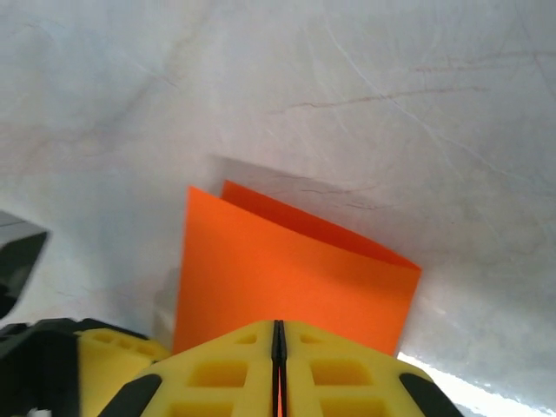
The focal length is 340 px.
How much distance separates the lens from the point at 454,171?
10.0cm

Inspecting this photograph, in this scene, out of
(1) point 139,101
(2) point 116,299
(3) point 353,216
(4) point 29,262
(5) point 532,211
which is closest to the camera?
(5) point 532,211

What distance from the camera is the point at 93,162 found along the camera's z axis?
0.22 m

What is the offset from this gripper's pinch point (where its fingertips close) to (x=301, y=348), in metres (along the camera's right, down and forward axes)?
(0.004, -0.005, -0.020)

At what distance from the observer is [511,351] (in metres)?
0.10

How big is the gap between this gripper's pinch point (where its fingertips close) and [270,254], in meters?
0.05

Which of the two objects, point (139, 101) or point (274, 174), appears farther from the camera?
point (139, 101)

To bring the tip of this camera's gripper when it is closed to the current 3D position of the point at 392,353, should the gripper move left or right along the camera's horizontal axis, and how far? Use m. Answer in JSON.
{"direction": "right", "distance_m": 0.040}

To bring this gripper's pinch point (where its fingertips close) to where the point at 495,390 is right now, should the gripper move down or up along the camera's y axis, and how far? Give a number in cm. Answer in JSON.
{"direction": "down", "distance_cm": 2.0}

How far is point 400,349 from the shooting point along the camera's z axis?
11.8 centimetres

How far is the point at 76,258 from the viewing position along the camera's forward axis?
248mm

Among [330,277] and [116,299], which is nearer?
[330,277]

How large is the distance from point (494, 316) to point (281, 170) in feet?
0.28

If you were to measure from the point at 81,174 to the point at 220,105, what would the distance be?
13.3 centimetres

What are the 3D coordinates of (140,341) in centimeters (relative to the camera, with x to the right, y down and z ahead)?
(-7.6, 7.6, 19.4)

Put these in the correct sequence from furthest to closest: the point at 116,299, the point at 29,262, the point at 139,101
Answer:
the point at 116,299
the point at 139,101
the point at 29,262

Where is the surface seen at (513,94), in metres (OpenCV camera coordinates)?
(0.064, -0.031, 0.090)

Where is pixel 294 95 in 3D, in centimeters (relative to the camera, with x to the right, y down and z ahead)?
(0.8, -4.3, 12.8)

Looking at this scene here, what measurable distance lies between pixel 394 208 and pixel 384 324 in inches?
1.60

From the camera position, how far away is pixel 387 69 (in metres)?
0.11

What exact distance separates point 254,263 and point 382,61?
0.09 m

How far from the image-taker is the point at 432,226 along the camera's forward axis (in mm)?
106

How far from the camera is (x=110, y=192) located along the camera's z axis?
8.24 inches

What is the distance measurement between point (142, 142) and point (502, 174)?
16.4 centimetres

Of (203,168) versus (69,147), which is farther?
(69,147)

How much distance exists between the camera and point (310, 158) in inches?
5.01
